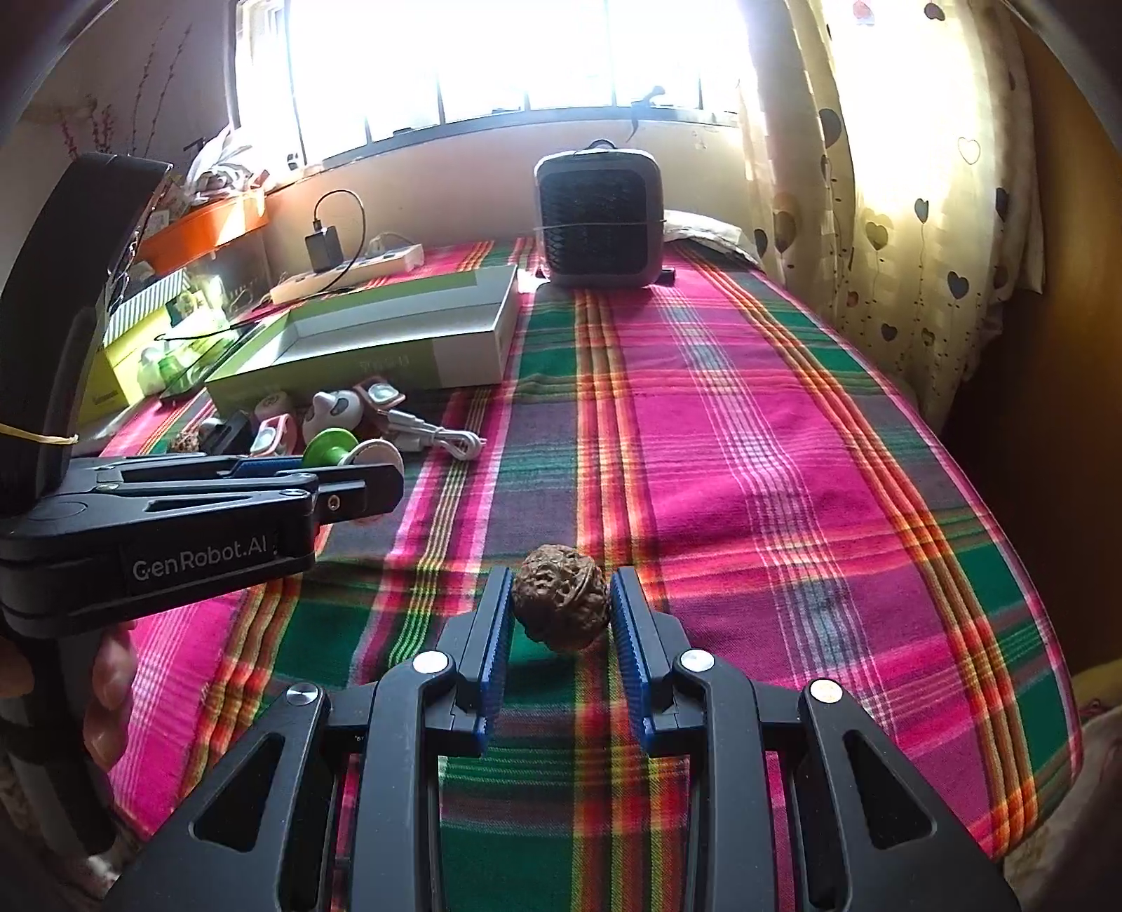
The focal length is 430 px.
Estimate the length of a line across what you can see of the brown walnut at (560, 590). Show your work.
True size ≈ 3.0 cm
Opposite edges: (560, 544), (560, 652)
Size in the image = 652 - 544 = 108 px
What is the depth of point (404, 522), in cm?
17.8
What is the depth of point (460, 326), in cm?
33.0
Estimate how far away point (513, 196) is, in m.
0.594
